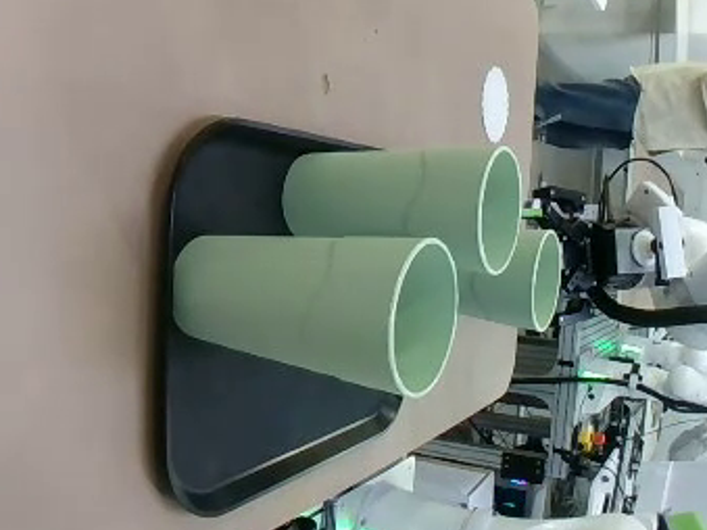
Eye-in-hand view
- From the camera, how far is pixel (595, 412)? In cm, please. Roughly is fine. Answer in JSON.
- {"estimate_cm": 244}
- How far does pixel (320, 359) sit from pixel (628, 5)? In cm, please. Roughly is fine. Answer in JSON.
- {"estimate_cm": 401}
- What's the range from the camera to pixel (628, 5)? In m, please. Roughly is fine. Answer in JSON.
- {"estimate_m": 3.80}
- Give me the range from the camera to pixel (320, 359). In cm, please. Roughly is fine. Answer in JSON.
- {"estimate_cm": 40}
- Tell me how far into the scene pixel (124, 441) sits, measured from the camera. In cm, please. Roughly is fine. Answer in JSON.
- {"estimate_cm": 43}
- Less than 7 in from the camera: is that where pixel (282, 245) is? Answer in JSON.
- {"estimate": false}
